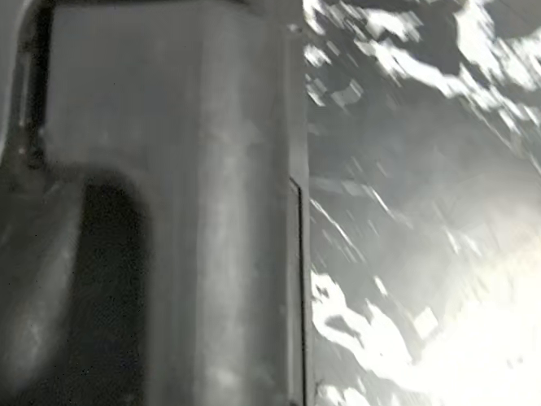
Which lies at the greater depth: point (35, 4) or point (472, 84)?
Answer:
It would be point (472, 84).
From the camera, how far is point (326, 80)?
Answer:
It's 0.255 m away.
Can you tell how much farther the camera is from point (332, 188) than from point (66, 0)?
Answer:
Close to 0.178 m.
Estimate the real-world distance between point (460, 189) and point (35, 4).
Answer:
~0.217 m
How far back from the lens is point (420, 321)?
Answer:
That's 0.259 m.
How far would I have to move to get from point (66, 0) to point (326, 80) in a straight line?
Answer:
Around 0.187 m, point to point.
